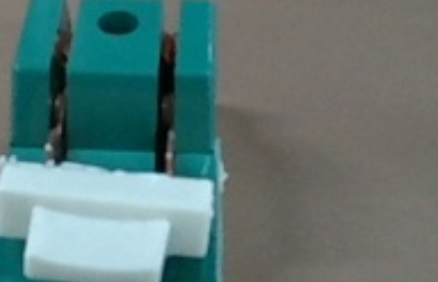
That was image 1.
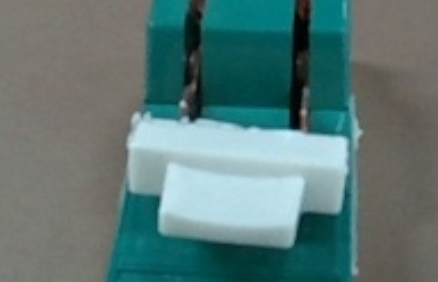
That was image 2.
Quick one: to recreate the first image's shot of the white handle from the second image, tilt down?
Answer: no
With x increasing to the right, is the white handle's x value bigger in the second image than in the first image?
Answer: yes
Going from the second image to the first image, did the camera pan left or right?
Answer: right
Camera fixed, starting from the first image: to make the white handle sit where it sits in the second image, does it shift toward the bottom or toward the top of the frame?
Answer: toward the top
